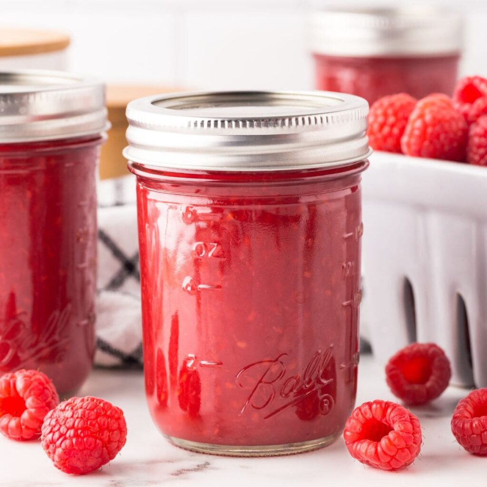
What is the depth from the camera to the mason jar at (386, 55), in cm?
79.8
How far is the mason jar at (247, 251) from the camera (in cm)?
60.6
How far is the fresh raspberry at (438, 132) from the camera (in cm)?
66.4
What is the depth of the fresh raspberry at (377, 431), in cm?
60.2
